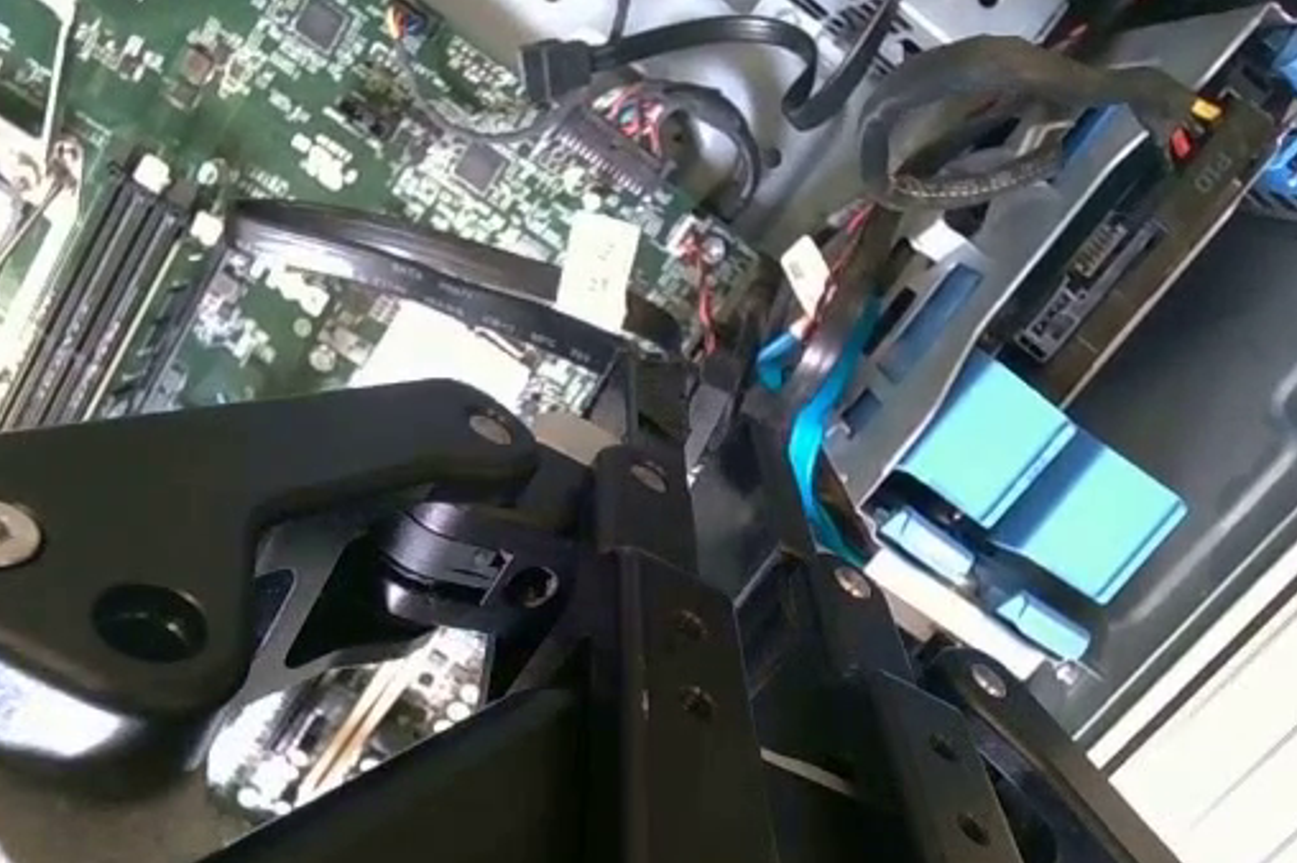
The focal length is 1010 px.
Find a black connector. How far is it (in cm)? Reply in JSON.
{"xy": [560, 65], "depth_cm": 26.9}
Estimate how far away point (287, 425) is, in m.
0.09
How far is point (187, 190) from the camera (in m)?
0.29
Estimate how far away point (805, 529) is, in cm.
13.2
